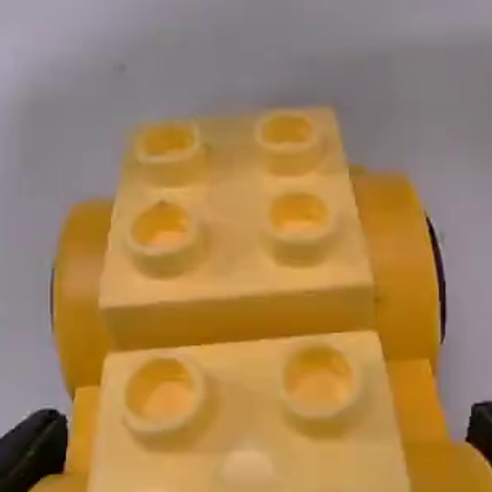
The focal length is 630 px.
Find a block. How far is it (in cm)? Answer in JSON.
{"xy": [250, 460], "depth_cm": 6.6}
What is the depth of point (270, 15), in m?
0.190
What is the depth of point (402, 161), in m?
0.146
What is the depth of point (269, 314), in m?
0.077
